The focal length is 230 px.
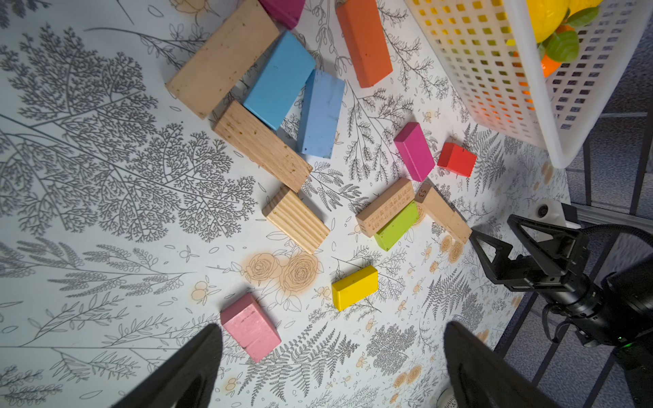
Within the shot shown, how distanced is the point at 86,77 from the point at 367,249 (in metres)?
0.260

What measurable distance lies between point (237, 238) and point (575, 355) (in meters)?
0.913

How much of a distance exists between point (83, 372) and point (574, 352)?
0.979 meters

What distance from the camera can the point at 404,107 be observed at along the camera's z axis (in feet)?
0.803

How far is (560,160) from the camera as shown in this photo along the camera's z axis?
229 millimetres

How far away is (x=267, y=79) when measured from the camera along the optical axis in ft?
0.514

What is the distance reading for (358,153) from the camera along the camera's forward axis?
23.0 cm

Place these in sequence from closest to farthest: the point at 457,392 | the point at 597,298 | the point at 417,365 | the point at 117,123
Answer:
the point at 457,392 → the point at 117,123 → the point at 597,298 → the point at 417,365

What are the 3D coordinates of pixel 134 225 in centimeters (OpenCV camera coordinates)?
(-13.0, 1.4, 15.3)

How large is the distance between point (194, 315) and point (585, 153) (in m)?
0.823

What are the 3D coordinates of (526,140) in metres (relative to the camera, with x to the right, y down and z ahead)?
(0.218, -0.064, 0.254)

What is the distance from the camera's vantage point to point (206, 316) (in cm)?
19.5

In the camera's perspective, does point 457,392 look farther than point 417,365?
No

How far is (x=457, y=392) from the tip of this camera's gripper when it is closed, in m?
0.051

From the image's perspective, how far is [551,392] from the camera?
609 millimetres

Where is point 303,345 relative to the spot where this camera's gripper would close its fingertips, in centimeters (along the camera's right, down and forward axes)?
(-3.0, 10.4, 16.9)

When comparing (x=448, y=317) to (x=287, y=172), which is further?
(x=448, y=317)

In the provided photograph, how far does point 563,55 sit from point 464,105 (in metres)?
0.092

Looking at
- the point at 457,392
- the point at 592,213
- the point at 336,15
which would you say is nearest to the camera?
the point at 457,392

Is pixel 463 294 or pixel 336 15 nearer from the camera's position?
pixel 336 15

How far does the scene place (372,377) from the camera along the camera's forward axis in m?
0.361

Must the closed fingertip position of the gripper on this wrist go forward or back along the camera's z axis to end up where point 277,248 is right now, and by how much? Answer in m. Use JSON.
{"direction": "forward", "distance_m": 0.117}

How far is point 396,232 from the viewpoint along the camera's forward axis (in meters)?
0.270

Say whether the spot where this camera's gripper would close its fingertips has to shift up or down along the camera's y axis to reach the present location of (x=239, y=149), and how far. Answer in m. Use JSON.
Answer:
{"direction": "up", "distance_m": 0.085}

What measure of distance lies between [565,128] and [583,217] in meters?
0.690

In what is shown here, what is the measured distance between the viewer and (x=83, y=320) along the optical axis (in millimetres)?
152

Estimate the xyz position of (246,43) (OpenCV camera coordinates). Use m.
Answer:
(-0.053, -0.094, 0.145)
